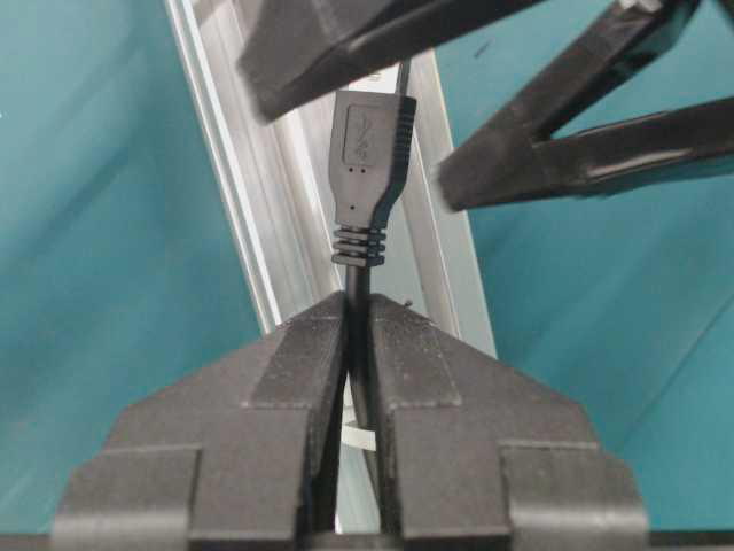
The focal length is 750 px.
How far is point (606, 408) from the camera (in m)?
0.27
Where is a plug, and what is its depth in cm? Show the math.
Location: (371, 142)
Opposite edges: (357, 265), (377, 92)
Size in the image = sqrt((377 - 357)^2 + (265 - 92)^2) = 174 px
Actual size ≈ 3.5 cm
Distance = focal length * actual size / size in the image = 750 * 3.5 / 174 = 15.1 cm
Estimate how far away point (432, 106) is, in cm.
19.6
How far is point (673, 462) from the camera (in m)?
0.28
